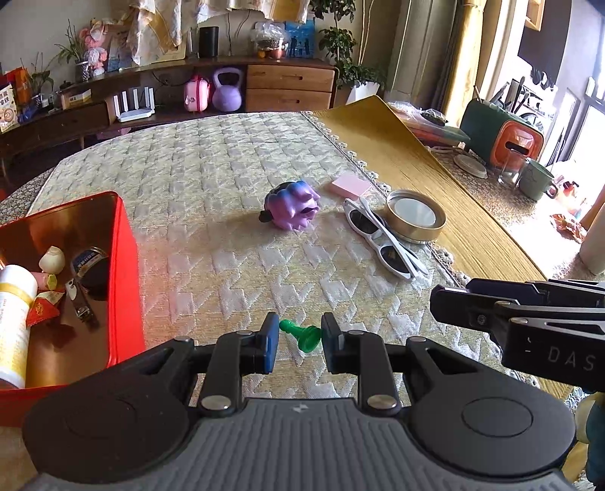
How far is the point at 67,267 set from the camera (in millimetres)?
212

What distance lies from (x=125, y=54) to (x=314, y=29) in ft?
3.991

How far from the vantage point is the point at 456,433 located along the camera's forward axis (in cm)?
4.4

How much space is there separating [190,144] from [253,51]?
4.954 ft

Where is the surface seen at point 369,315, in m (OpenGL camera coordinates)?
(0.058, -0.053, -0.229)

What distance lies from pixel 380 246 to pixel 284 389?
0.175m

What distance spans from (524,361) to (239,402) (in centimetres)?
10.1

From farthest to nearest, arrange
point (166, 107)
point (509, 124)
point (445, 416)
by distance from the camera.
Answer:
1. point (166, 107)
2. point (509, 124)
3. point (445, 416)

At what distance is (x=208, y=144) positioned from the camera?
16.73 inches

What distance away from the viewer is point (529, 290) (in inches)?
5.26

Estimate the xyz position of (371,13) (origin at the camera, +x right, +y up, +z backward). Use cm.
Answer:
(44.3, 146.9, -123.9)

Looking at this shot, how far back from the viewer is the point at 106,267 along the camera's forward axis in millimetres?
206

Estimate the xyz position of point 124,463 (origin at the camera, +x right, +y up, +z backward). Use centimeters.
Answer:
(-3.4, -4.1, -3.5)

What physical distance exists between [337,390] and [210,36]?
1.856m

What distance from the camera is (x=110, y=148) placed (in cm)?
39.8

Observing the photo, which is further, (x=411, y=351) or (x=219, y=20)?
(x=219, y=20)

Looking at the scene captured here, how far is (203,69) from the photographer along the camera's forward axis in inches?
52.77

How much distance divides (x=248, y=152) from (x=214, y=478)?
1.412 feet

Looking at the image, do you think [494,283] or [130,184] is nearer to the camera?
[494,283]

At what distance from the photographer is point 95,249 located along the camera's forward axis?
213 mm

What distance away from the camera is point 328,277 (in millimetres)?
254

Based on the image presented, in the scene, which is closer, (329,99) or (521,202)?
(521,202)

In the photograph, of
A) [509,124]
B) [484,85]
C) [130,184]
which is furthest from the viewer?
[484,85]
